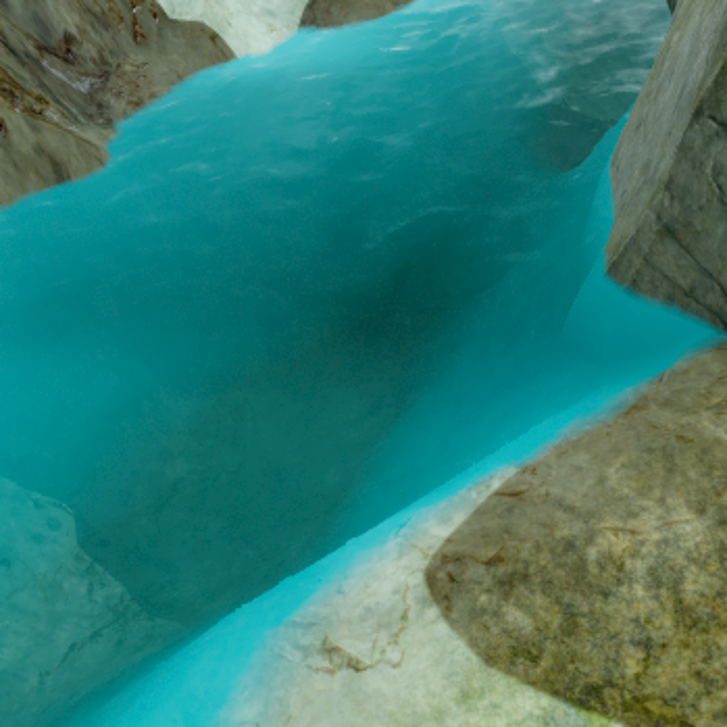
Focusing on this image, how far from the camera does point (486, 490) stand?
23.0ft

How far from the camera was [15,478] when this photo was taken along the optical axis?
13.2 metres

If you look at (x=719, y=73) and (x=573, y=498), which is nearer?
(x=573, y=498)

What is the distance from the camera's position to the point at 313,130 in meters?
17.9

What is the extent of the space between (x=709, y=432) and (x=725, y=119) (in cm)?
325

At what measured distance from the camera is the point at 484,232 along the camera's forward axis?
16738mm

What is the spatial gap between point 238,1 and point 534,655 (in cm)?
1787

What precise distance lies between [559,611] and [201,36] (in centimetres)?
1657

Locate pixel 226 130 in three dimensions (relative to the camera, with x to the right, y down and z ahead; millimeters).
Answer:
(-3152, -5326, 17263)

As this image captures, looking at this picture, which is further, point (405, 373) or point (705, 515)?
point (405, 373)

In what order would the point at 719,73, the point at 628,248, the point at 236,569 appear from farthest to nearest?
the point at 236,569, the point at 628,248, the point at 719,73

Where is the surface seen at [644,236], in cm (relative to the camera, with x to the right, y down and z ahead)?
(364, -158, 865)

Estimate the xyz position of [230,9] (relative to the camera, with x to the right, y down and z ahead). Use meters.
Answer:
(-3.11, -8.36, 18.17)

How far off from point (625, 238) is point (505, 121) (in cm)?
1317

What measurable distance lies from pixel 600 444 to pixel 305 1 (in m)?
16.3

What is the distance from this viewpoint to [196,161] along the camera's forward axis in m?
16.6

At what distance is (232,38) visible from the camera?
18052 mm

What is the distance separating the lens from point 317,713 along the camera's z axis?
547 centimetres

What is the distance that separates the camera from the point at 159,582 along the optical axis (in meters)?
12.9

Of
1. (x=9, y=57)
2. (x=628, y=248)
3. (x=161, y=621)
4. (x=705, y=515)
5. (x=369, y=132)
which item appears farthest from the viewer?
(x=369, y=132)

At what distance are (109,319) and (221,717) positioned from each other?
1081cm

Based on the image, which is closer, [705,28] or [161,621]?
[705,28]

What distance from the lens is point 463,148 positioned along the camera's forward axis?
62.7 feet
